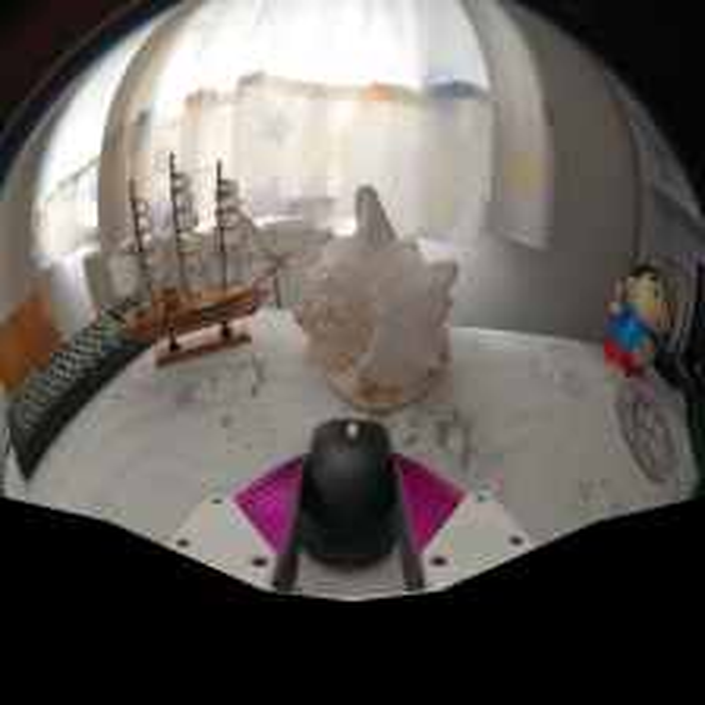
The difference in camera distance, the spot at pixel 483,287 minus the spot at pixel 404,372, is 34.9 centimeters.
The estimated depth of the spot at pixel 574,369 from the camera is 32.7 centimeters.
Depth comparison of the spot at pixel 517,363 and the spot at pixel 426,555: the farther is the spot at pixel 517,363.
Taking the spot at pixel 338,454 as the reference, the spot at pixel 464,341 is farther away by 24.1 centimeters.
